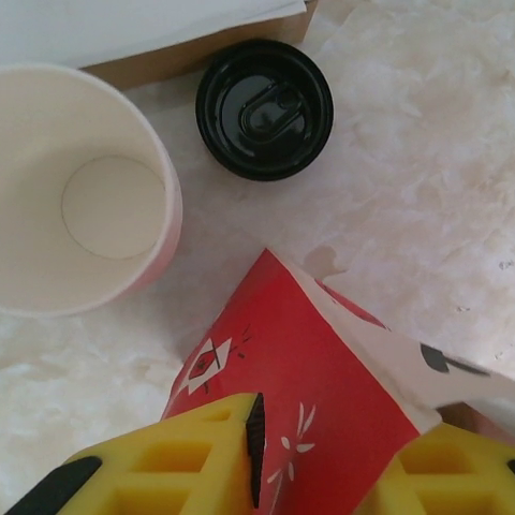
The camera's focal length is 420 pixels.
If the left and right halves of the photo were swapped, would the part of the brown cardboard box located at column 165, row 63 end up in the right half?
yes

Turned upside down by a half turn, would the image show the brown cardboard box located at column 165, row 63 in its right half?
yes

